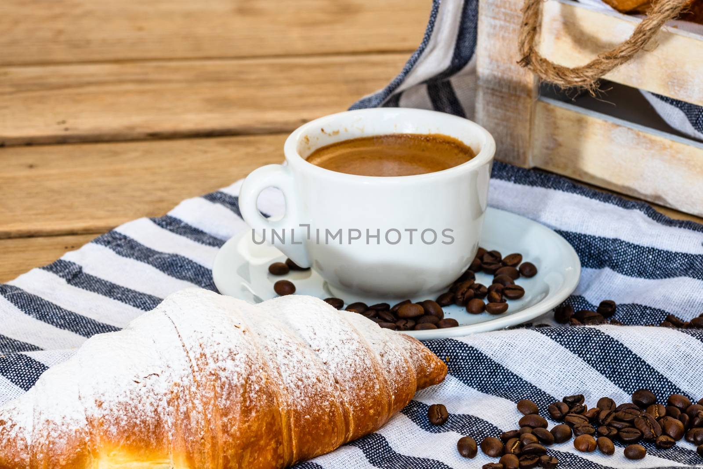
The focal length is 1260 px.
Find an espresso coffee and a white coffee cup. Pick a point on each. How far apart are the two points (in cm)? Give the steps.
Espresso coffee: at (393, 154), depth ≈ 51.9 cm
White coffee cup: at (376, 209), depth ≈ 47.4 cm
Difference in the image plane ≈ 2.4 cm
Depth difference = 51.9 - 47.4 = 4.5 cm
Distance = √(difference in the image plane² + depth difference²) = √(2.4² + 4.5²) = 5.1 cm
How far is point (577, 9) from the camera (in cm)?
54.4
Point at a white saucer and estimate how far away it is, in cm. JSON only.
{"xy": [499, 235], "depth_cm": 54.4}
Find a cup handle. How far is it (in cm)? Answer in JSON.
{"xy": [280, 224], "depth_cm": 50.5}
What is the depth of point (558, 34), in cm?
55.8
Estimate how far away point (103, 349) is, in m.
0.402
